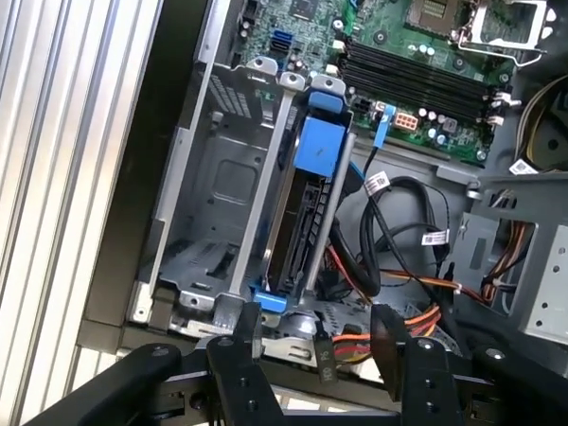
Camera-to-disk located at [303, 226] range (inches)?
7.8 inches
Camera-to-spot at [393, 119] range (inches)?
12.7 inches
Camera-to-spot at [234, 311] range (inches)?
7.7 inches
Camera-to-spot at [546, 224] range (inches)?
9.7 inches
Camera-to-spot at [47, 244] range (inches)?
13.7 inches
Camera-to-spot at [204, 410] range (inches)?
4.1 inches
